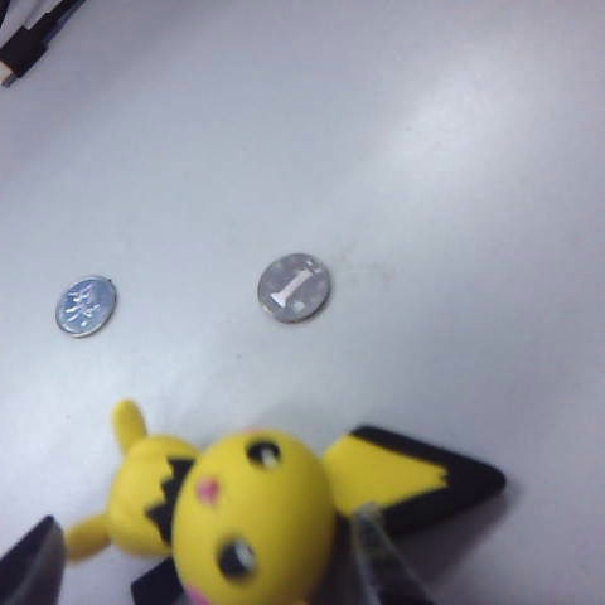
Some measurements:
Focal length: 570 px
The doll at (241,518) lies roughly 0.6cm from the fingertips.
